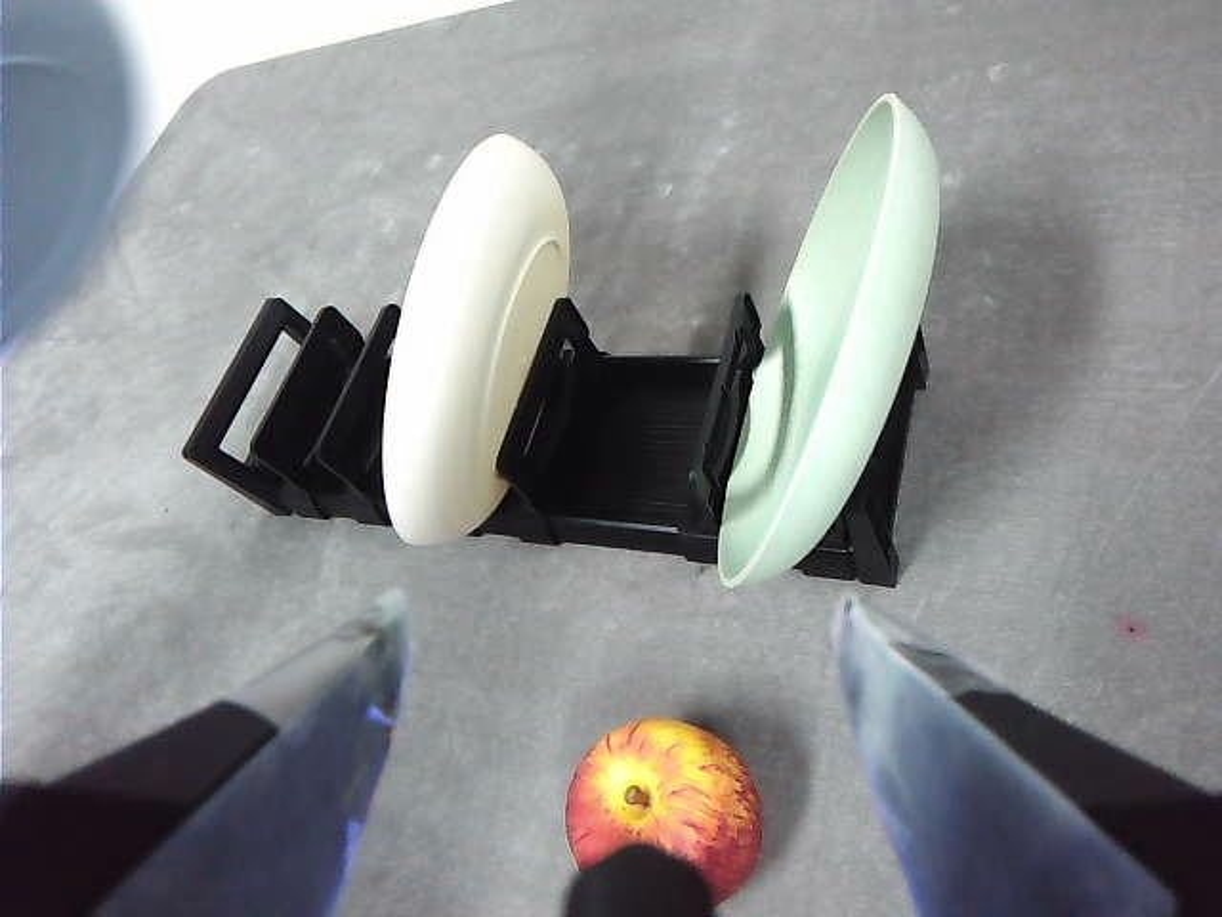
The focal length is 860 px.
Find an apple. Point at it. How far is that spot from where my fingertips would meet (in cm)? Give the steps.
Where the fingertips would meet: at (625, 622), depth ≈ 13.4 cm
Apple: at (663, 795), depth ≈ 31.6 cm
Forward = object depth - fingertip depth = 31.6 - 13.4 = 18.2 cm
Right of the fingertips ≈ 1.4 cm
Down from the fingertips ≈ 9.9 cm
Distance = sqrt(forward^2 + right^2 + down^2) = sqrt(18.2^2 + 1.4^2 + 9.9^2) = 20.8 cm
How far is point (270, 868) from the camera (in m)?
0.09
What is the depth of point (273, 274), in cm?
71.4
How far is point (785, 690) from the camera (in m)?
0.38
